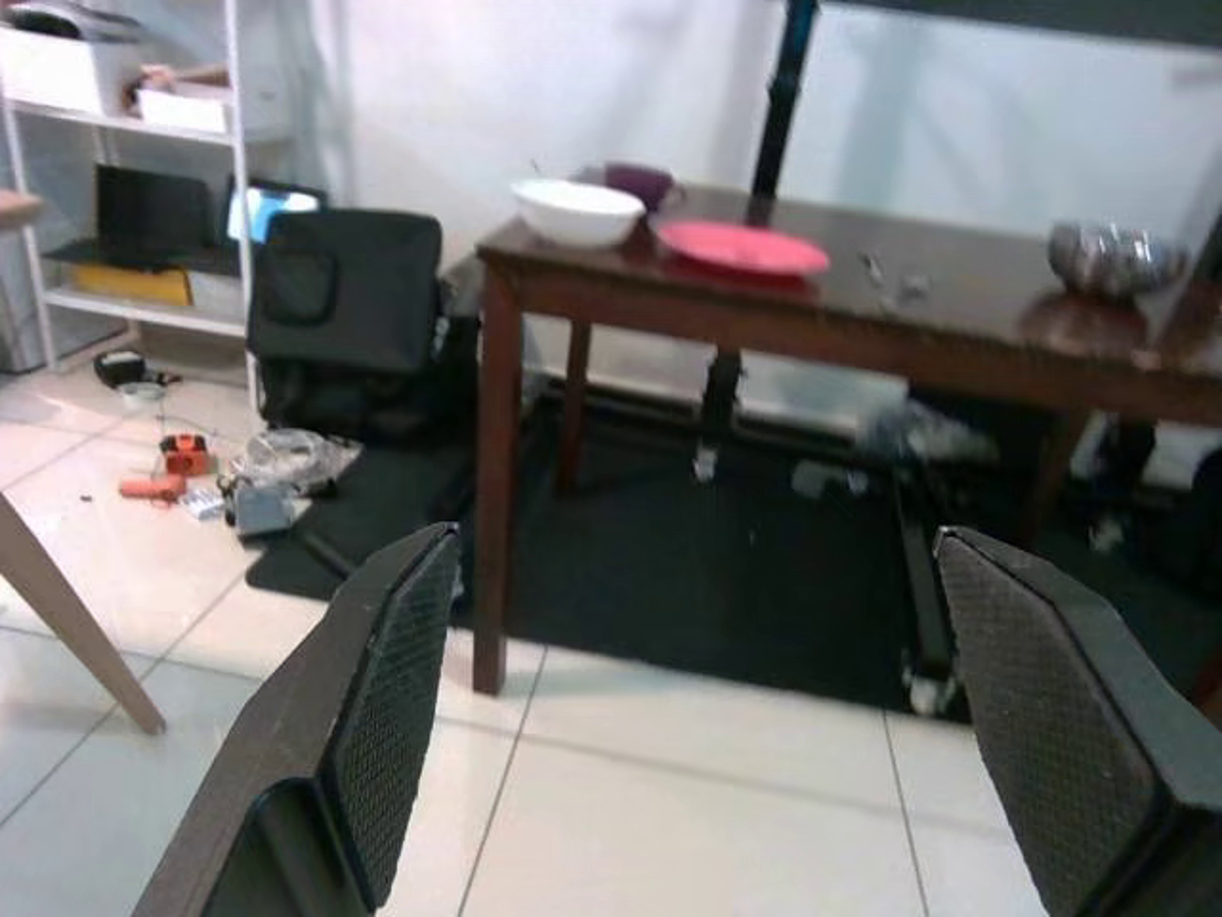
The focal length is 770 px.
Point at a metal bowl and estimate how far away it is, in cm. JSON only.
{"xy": [1112, 251], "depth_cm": 89.4}
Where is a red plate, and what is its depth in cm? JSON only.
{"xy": [739, 245], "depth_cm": 93.4}
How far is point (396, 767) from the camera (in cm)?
8.1
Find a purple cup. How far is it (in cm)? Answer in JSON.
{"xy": [642, 186], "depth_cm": 96.6}
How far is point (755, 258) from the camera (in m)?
0.891
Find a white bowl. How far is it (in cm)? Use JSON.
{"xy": [575, 211], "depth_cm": 83.7}
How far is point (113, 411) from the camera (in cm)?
172.1
